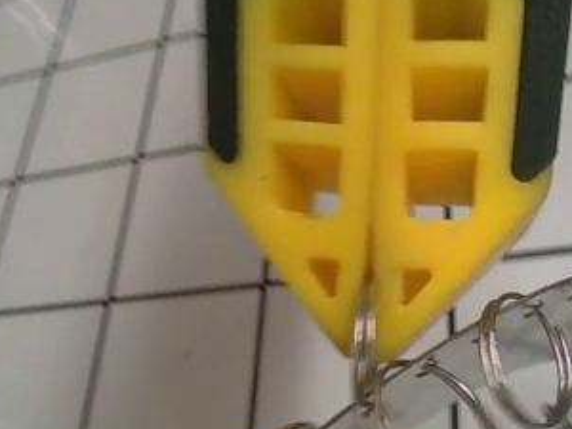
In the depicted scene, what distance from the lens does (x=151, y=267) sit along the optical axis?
443 mm

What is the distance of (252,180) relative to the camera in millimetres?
112

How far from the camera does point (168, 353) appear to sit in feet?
1.344

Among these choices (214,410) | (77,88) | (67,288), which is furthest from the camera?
(77,88)

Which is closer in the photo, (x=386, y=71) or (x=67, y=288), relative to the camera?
(x=386, y=71)

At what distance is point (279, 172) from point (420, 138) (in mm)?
22

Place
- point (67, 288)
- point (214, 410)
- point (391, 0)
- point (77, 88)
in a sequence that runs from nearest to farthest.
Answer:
point (391, 0)
point (214, 410)
point (67, 288)
point (77, 88)

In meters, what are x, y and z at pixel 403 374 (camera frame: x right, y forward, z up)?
(0.019, 0.122, -0.026)

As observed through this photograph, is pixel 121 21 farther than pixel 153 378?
Yes

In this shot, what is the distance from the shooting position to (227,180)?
0.112 metres

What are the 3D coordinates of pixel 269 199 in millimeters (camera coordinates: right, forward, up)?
(-2, 111, 2)

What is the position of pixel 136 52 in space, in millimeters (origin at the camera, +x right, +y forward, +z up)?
(-107, 546, 117)

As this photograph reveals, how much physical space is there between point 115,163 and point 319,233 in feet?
1.335

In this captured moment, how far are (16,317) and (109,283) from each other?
6.7 centimetres

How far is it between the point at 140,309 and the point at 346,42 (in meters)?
0.348

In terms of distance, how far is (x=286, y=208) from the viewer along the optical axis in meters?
0.113

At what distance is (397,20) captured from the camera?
104 mm

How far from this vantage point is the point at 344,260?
0.363 feet

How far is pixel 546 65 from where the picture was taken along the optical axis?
10.0cm

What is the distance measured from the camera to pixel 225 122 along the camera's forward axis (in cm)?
11.1
